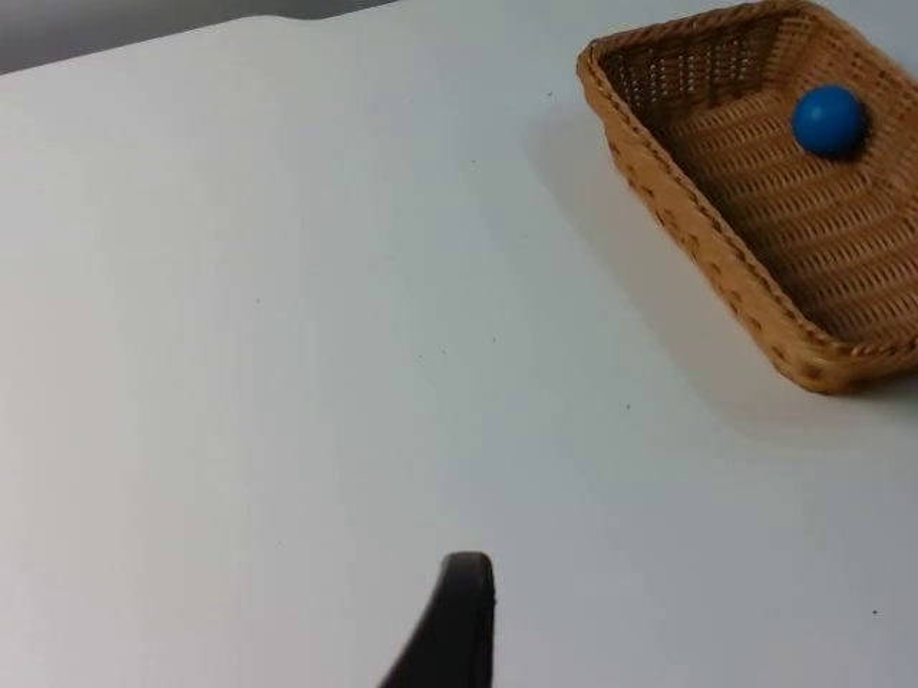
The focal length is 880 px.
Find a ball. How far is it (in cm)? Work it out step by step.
Position in the image: (829, 119)
Edge pixels: (829, 85), (829, 158)
Span in pixels = 158 - 85 = 73 px
Physical span ~ 4.9 cm
Distance = focal length * physical span / span in pixels = 880 * 4.9 / 73 = 59.1 cm
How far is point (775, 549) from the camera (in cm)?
43.7
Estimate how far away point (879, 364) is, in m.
0.46
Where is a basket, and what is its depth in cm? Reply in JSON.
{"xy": [687, 230], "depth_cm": 53.8}
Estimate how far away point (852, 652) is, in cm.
40.4
